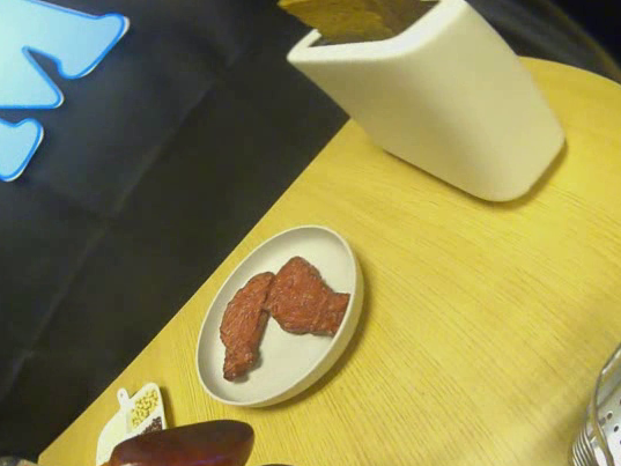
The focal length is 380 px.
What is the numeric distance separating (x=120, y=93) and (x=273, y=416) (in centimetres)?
53.6

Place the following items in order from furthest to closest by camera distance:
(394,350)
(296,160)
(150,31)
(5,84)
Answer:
(296,160) > (150,31) > (5,84) > (394,350)

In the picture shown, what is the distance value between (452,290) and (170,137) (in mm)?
462

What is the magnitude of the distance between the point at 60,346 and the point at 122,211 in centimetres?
29.9

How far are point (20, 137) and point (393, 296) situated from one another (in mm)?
552

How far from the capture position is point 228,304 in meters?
0.413

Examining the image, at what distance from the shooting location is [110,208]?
0.508 metres

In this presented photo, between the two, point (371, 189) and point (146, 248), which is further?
point (146, 248)

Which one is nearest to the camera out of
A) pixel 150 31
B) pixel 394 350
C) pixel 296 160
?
pixel 394 350

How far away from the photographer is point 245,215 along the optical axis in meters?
0.615

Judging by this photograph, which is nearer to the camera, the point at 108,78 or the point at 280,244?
the point at 280,244

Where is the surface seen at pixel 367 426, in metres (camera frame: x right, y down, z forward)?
(0.053, 0.146, 0.231)

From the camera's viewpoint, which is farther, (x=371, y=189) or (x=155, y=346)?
(x=155, y=346)

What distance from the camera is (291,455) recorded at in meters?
0.241

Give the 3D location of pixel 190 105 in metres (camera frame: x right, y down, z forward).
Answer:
(-0.166, -0.235, 0.540)

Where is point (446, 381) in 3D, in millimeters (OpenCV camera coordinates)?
(103, 100, 225)

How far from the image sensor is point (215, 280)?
53.8cm

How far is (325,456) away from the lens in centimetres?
22.6

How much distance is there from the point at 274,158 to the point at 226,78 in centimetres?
17.3

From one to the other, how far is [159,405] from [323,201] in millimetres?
355

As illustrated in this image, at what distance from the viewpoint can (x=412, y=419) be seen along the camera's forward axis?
21.8cm

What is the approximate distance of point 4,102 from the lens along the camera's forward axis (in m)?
0.398

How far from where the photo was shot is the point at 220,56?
0.548m
